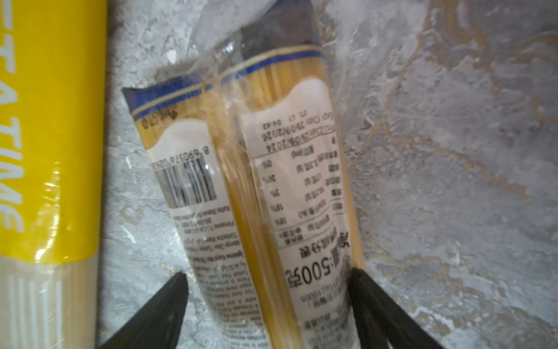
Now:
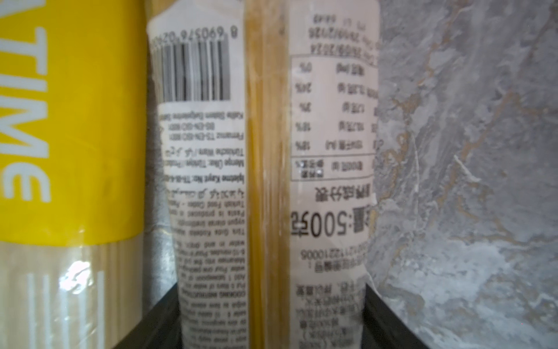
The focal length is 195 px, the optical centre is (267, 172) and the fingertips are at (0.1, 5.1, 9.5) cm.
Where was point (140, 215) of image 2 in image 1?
[93, 242]
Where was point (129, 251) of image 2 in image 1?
[81, 268]
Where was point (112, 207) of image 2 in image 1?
[69, 238]
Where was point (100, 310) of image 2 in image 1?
[58, 306]
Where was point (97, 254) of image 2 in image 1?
[56, 270]
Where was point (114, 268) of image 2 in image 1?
[69, 280]
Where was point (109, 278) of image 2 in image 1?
[65, 286]
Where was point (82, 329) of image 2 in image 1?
[45, 316]
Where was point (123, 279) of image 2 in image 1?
[77, 286]
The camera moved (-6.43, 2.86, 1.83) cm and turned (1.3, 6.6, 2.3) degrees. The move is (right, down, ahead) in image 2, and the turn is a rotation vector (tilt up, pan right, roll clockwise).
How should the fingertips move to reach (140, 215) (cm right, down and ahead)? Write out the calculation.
Match in image 1: (93, 242)
Lens distortion: small
Corrected for the turn = (93, 242) rotated by (-1.3, -6.6, -2.3) degrees = (49, 264)
Shift in x = 49 - 140 = -91 px
Pixels from centre = 49 - 267 = -218 px
Depth = (focal length * move right - pixels from centre * move ahead) / shift = (195 * (-6.43) - (-218) * 1.83) / (-91) = (-1253.85 - (-398.94)) / (-91) = -854.91 / (-91) = 9.4 cm
Right of the camera: about -6.1 cm
Down from the camera: about 1.9 cm
Offset = (right, down, depth) - fingertips = (-6.1, 1.9, 9.4) - (0.1, 5.1, 9.5) = (-6.2, -3.2, -0.1) cm
Would closing now pinch that exact spot? no
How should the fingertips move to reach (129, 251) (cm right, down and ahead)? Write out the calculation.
Match in image 1: (81, 268)
Lens distortion: small
Corrected for the turn = (81, 268) rotated by (-1.3, -6.6, -2.3) degrees = (35, 296)
Shift in x = 35 - 129 = -94 px
Pixels from centre = 35 - 267 = -232 px
Depth = (focal length * move right - pixels from centre * move ahead) / shift = (195 * (-6.43) - (-232) * 1.83) / (-94) = (-1253.85 - (-424.56)) / (-94) = -829.29 / (-94) = 8.8 cm
Right of the camera: about -6.2 cm
Down from the camera: about 3.3 cm
Offset = (right, down, depth) - fingertips = (-6.2, 3.3, 8.8) - (0.1, 5.1, 9.5) = (-6.3, -1.8, -0.7) cm
Would closing now pinch that exact spot? no
